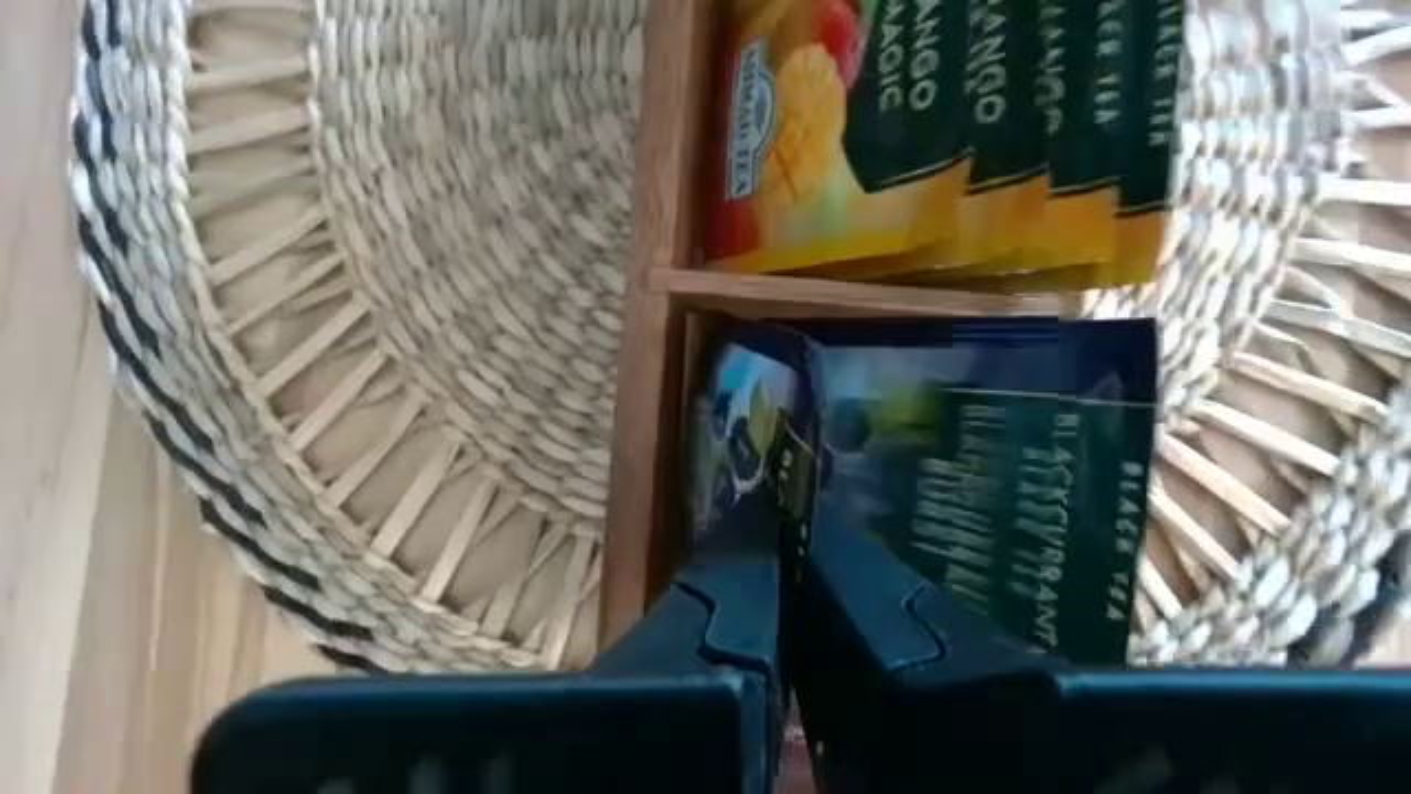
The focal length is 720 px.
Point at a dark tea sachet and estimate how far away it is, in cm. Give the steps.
Location: (966, 422)
Edge pixels: (694, 456), (1145, 494)
Apparent size = √((1145 − 694)² + (494 − 456)²) = 453 px
Actual size ≈ 7.1 cm
Distance = focal length × actual size / apparent size = 720 × 7.1 / 453 = 11.3 cm
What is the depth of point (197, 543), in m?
0.185
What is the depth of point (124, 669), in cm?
18.6
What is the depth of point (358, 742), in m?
0.035
